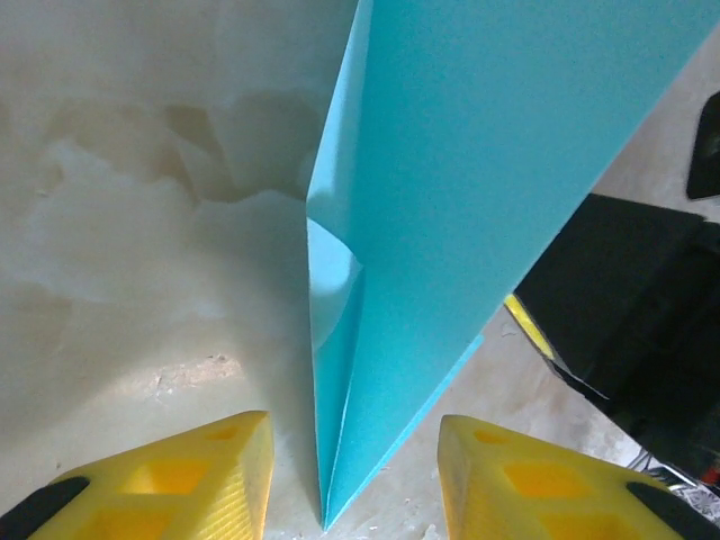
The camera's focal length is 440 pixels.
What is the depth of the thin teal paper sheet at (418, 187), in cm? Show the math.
True size ~ 6.4 cm
Edge pixels: (327, 120), (527, 268)
Apparent size = sqrt((527 - 327)**2 + (268 - 120)**2) = 249 px
Distance from the camera = focal length * true size / apparent size = 440 * 6.4 / 249 = 11.3 cm
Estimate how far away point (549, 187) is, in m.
0.101
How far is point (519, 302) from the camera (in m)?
0.142
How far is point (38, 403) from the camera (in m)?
0.091
